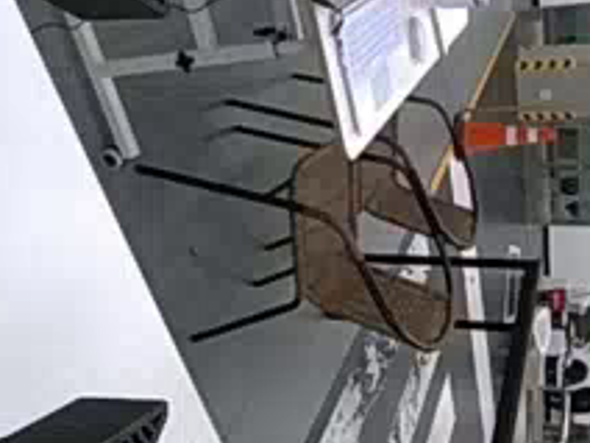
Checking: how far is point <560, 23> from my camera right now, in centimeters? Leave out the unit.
910
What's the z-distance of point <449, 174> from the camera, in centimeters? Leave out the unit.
482
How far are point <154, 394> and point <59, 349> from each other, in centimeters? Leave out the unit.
13
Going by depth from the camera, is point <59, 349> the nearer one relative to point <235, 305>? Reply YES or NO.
YES.
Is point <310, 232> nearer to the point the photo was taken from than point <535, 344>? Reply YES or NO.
YES.
